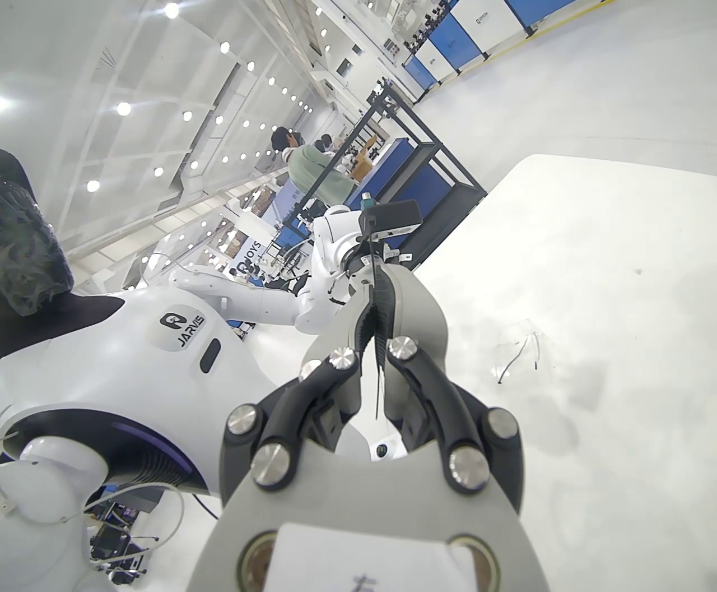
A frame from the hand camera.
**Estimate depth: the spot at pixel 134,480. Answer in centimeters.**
approx. 32.8 cm

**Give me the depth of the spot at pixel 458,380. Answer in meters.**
approx. 0.520 m

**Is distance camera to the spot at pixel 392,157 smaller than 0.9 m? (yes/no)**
no

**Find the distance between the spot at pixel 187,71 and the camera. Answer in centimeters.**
approx. 349.4 cm

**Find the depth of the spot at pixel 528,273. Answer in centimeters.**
approx. 53.4 cm

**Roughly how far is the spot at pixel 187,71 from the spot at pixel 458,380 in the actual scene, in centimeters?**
approx. 516.0 cm

